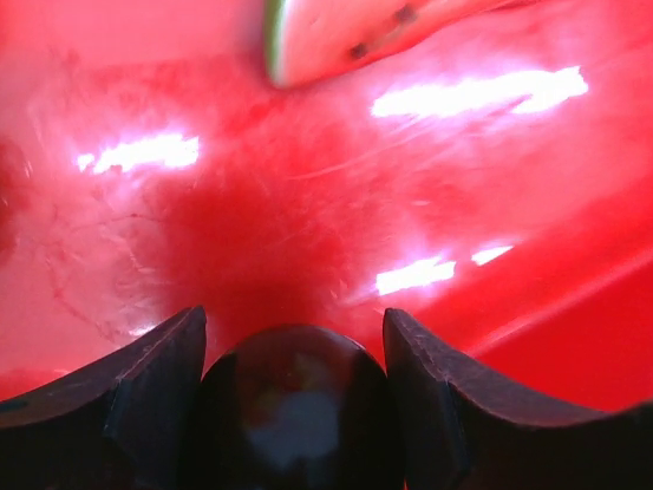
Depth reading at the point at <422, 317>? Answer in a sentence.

It's about 7.4 inches away.

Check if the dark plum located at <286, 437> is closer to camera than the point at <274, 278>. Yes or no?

Yes.

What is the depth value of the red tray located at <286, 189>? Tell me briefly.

Approximately 6.5 inches.

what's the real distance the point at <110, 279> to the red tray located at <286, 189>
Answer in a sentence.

I'd say 2.8 inches.

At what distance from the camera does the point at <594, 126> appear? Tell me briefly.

About 7.1 inches.

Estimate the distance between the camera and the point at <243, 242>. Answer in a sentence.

That's 6.6 inches.

